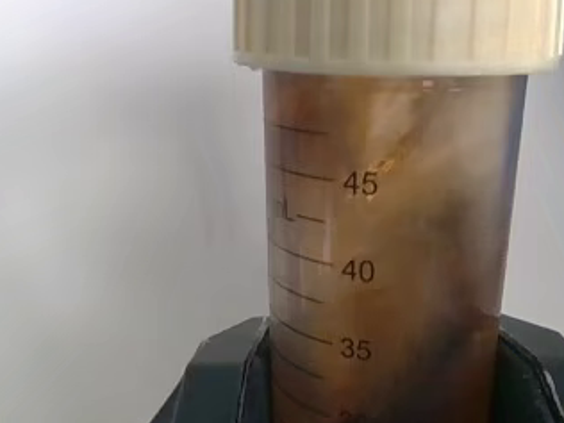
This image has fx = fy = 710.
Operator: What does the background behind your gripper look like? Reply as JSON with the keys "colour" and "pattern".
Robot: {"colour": "light grey", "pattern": "plain"}
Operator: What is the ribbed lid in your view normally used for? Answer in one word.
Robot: Sealing
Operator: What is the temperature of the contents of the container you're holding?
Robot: Can't tell from the photo.
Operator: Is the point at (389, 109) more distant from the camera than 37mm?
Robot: yep
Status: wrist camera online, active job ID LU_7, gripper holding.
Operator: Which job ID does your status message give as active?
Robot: LU_7
